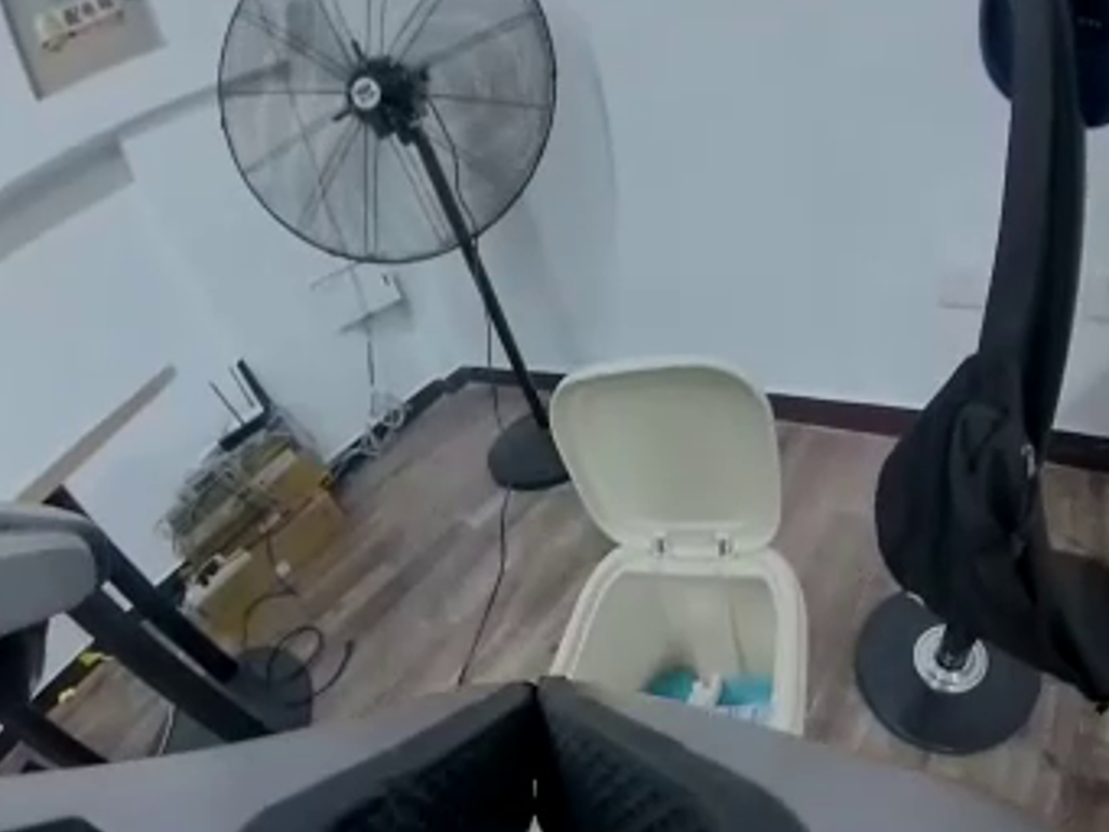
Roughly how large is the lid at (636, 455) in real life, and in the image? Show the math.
Physical size ≈ 19.4 cm
Edges: (561, 455), (775, 455)
Size in pixels = 775 − 561 = 214 px
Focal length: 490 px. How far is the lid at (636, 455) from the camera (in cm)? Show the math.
Distance = focal length × physical size ÷ size in pixels = 490 × 19.4 ÷ 214 = 44.4 cm
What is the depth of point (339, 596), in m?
1.334
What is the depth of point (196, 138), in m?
1.386
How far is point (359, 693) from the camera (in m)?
1.019
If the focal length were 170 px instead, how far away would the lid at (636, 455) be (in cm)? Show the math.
Distance = focal length × physical size ÷ size in pixels = 170 × 19.4 ÷ 214 = 15.4 cm
